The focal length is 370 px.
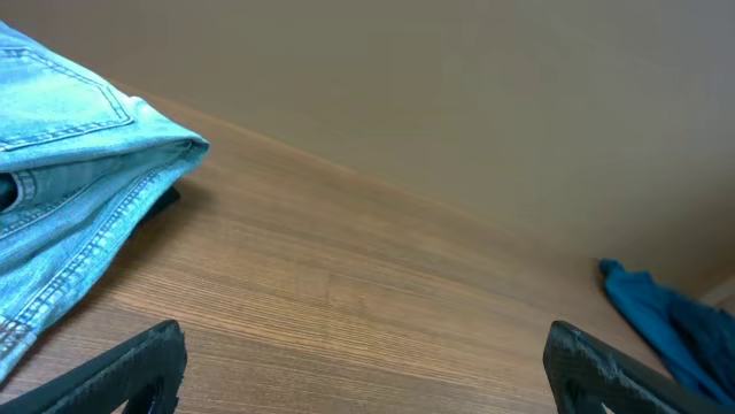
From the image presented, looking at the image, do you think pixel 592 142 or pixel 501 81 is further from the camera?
pixel 592 142

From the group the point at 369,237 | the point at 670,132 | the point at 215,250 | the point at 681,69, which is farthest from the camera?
the point at 670,132

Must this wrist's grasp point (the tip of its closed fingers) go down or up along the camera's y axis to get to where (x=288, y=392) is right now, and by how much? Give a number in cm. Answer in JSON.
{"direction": "down", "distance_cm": 9.7}

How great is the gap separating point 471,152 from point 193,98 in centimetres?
44.9

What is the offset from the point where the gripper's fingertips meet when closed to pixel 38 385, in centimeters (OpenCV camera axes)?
(-18.1, 6.4, 10.8)

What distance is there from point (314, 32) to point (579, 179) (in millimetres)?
530

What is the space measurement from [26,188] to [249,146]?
0.317m

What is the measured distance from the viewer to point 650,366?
1.721ft

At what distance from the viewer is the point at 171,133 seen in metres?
0.325

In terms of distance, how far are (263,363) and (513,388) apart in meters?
0.249

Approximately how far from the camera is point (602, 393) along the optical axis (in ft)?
0.242

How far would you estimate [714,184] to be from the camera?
0.711m

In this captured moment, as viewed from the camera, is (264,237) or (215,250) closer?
(215,250)

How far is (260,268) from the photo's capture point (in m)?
0.350

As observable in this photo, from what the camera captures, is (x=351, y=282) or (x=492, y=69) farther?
(x=492, y=69)

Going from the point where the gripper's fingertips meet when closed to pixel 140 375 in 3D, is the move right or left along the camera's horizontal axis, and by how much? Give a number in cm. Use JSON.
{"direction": "left", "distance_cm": 4.7}

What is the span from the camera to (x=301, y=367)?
284 millimetres

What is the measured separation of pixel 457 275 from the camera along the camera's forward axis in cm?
49.6

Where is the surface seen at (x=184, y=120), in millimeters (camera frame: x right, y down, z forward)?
(-259, -124, 520)

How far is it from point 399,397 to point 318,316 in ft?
0.311

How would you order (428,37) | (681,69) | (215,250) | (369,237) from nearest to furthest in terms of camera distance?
1. (215,250)
2. (369,237)
3. (428,37)
4. (681,69)

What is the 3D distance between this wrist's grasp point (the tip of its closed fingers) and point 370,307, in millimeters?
285

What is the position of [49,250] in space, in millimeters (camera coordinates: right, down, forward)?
(-209, 27, 241)

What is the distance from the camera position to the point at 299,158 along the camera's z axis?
57.8 centimetres

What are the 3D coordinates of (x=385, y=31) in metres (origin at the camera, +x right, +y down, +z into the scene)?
(0.023, -0.247, 0.521)

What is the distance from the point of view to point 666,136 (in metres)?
0.645

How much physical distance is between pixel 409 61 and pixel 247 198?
0.307 meters
